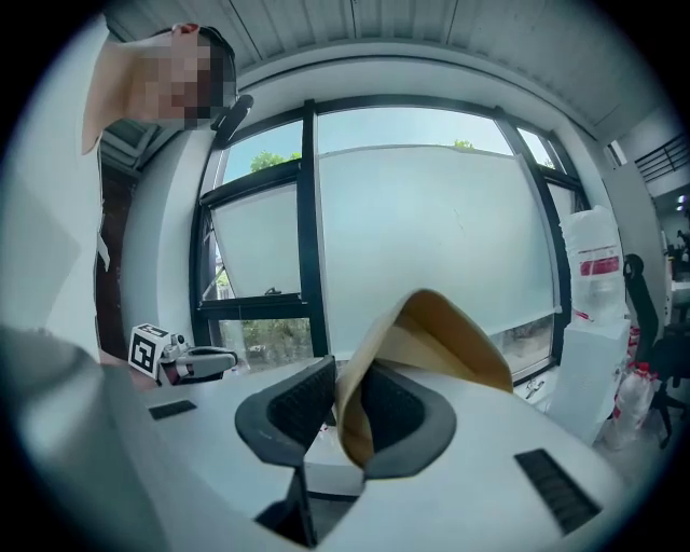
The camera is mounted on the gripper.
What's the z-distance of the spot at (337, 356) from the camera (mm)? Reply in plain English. 828mm.
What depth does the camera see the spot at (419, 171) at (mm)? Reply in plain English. Looks like 848mm.
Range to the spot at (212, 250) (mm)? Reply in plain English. I'd estimate 997mm.
